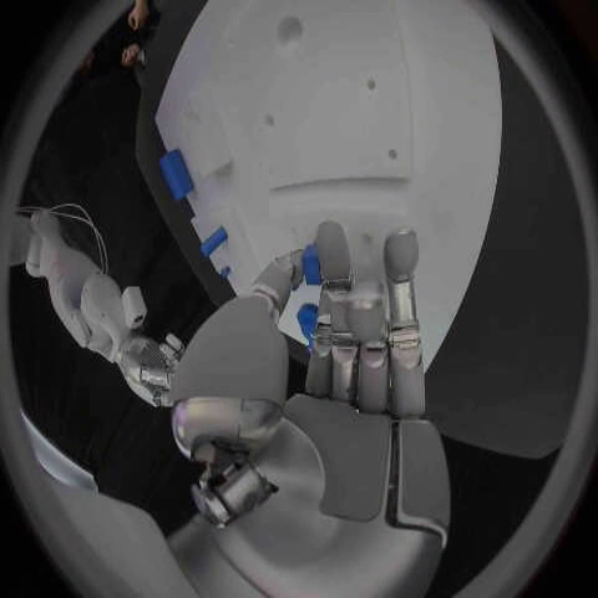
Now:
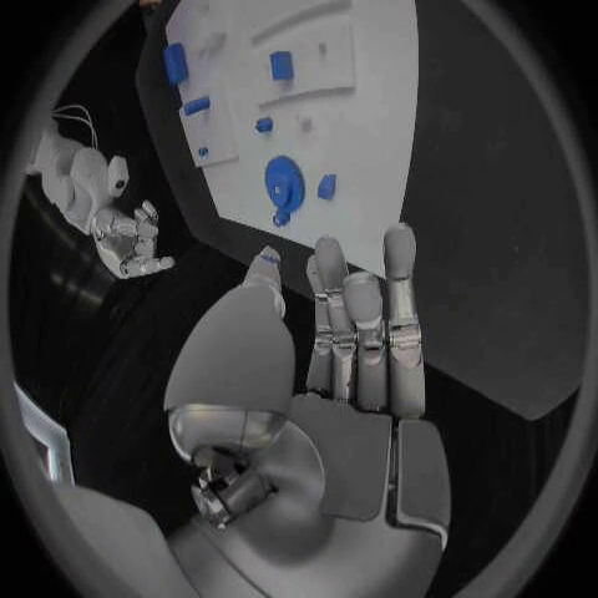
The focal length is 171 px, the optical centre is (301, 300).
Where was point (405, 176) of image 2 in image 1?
[435, 350]
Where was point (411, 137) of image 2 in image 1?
[447, 328]
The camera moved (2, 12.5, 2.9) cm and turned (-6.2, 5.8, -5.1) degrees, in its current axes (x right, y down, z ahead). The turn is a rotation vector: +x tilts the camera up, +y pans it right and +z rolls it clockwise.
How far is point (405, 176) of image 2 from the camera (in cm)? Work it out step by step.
Same point in image 1: (435, 350)
Lens distortion: too large to triangulate
Estimated depth ≈ 12.1 cm
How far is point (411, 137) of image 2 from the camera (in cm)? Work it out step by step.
Same point in image 1: (447, 328)
Lens distortion: too large to triangulate
Estimated depth ≈ 9.8 cm
